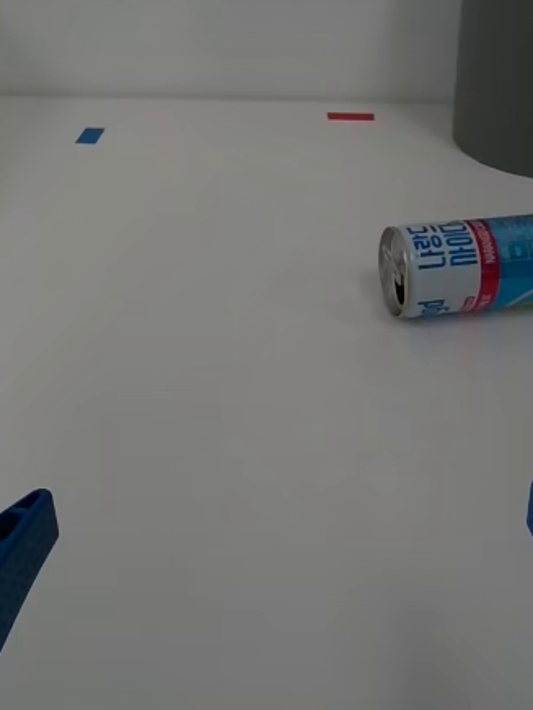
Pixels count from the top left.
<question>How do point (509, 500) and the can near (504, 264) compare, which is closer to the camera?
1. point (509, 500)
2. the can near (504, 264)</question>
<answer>1</answer>
